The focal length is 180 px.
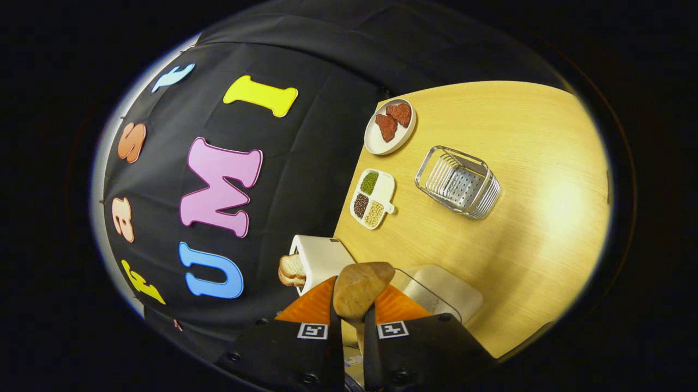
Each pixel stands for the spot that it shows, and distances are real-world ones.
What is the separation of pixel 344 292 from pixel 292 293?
847 millimetres

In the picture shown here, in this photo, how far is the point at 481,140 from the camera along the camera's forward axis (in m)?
0.235

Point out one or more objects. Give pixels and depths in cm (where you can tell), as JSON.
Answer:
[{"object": "wire basket", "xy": [458, 181]}, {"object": "small plate", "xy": [377, 140], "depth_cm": 51.0}, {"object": "divided dish", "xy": [372, 198], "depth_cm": 46.9}]

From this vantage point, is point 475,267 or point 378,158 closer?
point 475,267

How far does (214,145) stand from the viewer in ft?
1.564

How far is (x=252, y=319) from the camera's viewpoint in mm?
580

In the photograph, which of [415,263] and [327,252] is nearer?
[415,263]

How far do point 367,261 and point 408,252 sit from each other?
0.142 m

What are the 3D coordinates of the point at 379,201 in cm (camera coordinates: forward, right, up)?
(44.3, 7.5, -0.3)

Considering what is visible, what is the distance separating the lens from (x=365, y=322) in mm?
69

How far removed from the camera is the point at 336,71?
0.625 meters

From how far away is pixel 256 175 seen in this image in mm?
575

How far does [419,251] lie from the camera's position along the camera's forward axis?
316mm

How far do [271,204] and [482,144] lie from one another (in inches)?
26.55

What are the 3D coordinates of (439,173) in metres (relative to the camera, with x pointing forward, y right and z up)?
(0.298, 0.171, 0.059)

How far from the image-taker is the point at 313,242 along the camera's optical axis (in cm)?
46.2

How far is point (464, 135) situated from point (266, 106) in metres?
0.679

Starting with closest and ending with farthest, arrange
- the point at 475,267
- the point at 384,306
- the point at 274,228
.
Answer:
1. the point at 384,306
2. the point at 475,267
3. the point at 274,228
